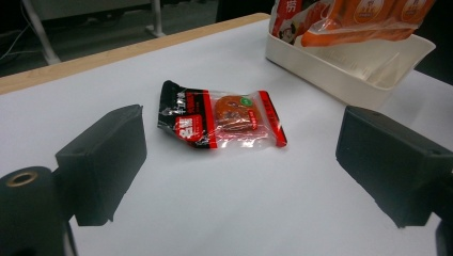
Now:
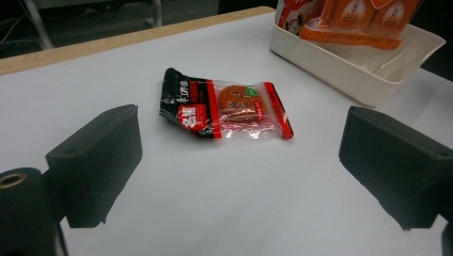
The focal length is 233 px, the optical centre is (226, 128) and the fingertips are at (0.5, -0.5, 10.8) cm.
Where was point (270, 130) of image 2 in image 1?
[265, 139]
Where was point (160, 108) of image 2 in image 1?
[158, 120]
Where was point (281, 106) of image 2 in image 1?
[275, 114]
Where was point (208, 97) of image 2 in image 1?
[204, 108]
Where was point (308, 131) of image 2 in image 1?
[302, 139]
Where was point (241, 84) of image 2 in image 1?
[237, 94]
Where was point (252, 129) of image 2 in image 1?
[247, 138]
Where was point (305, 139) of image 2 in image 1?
[298, 146]
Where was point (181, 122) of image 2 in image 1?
[178, 134]
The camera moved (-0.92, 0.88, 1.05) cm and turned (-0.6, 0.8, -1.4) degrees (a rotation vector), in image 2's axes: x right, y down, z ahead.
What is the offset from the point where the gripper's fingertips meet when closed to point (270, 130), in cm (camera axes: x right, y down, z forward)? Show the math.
Match in image 1: (265, 139)
Lens distortion: small
With the camera's turn undone = (265, 139) rotated by (0.6, -0.8, 1.4) degrees = (261, 137)
Parallax in x = 261 - 270 = -9 px, too small to triangulate
Depth ≈ 27.9 cm
Right of the camera = (x - centre x) × depth / focal length = (270 - 226) × 27.9 / 233 = 5.3 cm
Down from the camera = (y - centre y) × depth / focal length = (130 - 128) × 27.9 / 233 = 0.2 cm
From the fingertips = (right, down, depth) - fingertips = (5.3, 0.2, 27.9) - (0.5, -0.5, 10.8) = (4.8, 0.7, 17.1) cm
Would the fingertips close on that exact spot? no
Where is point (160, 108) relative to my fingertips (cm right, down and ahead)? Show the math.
Match in image 1: (158, 120)
Lens distortion: small
With the camera's turn undone = (158, 120) rotated by (0.6, -0.8, 1.4) degrees = (155, 116)
Parallax in y = 116 - 108 = 8 px, too small to triangulate
Depth ≈ 26.7 cm
Right of the camera = (x - centre x) × depth / focal length = (160 - 226) × 26.7 / 233 = -7.6 cm
Down from the camera = (y - centre y) × depth / focal length = (108 - 128) × 26.7 / 233 = -2.3 cm
From the fingertips = (right, down, depth) - fingertips = (-7.6, -2.3, 26.7) - (0.5, -0.5, 10.8) = (-8.1, -1.8, 15.9) cm
Would the fingertips close on that exact spot? no
